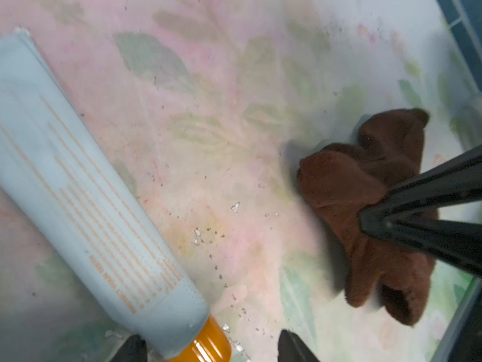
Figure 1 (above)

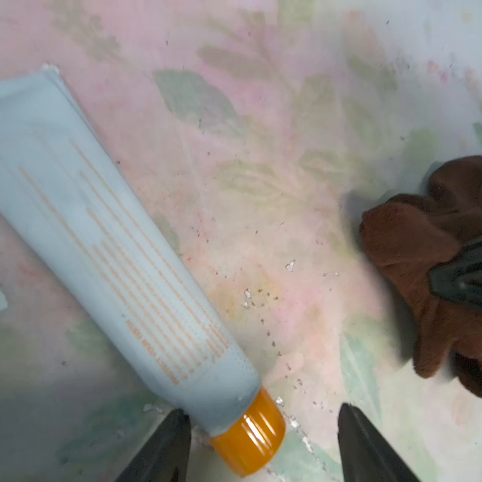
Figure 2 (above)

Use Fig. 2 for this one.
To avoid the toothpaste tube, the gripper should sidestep right.
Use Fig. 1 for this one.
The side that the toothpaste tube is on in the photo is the left.
